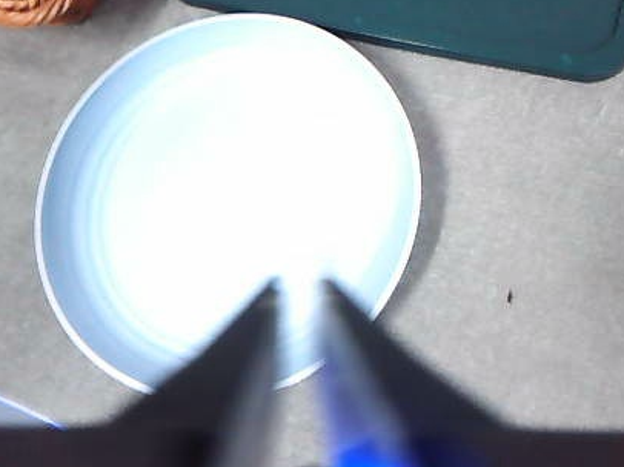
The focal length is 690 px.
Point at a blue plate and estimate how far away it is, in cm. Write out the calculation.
Position in the image: (229, 192)
Edges: (36, 206), (422, 197)
Apparent span = sqrt((422 - 36)^2 + (206 - 197)^2) = 386 px
Physical span ≈ 19.6 cm
Depth = focal length * physical span / apparent span = 690 * 19.6 / 386 = 35.0 cm
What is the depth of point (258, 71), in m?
0.388
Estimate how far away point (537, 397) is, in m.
0.305
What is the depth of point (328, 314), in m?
0.116
